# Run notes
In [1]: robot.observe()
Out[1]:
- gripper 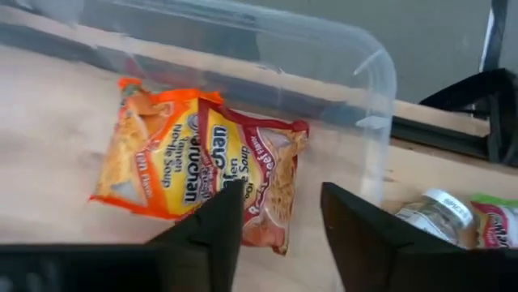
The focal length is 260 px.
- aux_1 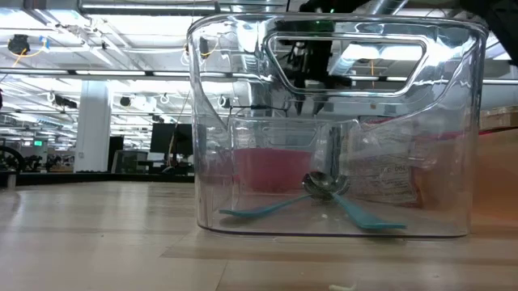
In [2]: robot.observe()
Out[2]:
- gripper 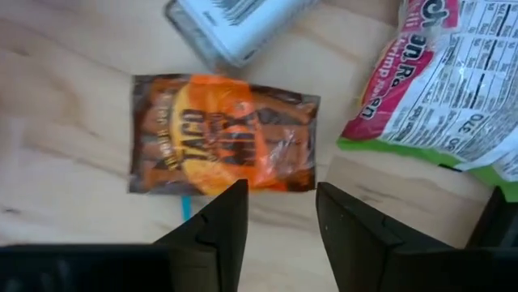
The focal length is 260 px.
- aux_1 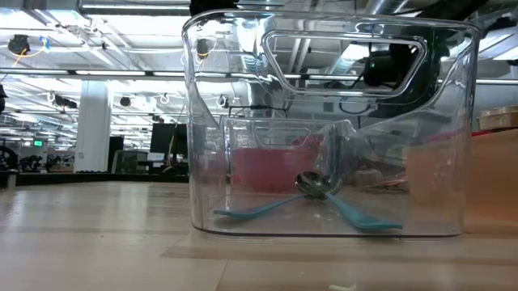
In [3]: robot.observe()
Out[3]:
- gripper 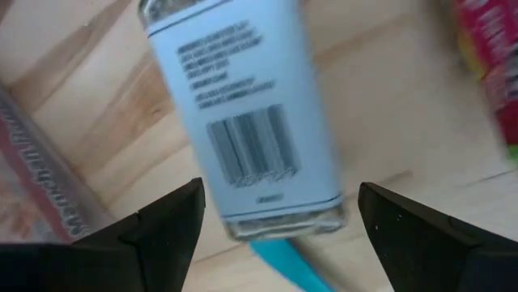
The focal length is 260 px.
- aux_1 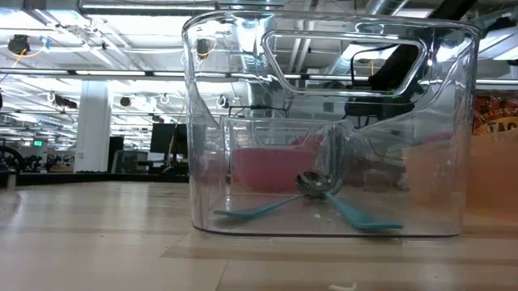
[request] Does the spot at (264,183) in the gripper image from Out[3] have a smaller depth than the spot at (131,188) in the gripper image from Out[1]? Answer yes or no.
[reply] Yes
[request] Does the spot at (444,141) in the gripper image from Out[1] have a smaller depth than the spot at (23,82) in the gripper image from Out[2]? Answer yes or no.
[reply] No
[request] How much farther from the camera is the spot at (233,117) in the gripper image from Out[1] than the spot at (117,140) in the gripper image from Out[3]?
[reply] 11.1 cm
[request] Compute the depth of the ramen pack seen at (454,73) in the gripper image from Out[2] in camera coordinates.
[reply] About 13.0 cm
